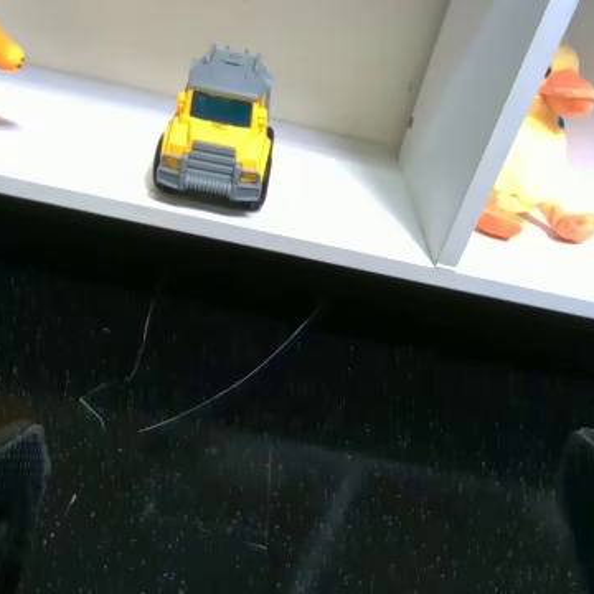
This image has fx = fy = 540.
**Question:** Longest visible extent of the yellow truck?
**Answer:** About 80 millimetres, I think.

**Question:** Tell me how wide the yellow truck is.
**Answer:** Somewhere near 53 millimetres.

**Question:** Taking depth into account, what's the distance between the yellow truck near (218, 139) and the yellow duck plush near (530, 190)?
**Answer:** I get 213 millimetres.

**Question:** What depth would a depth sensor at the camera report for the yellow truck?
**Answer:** The depth is 274 millimetres.

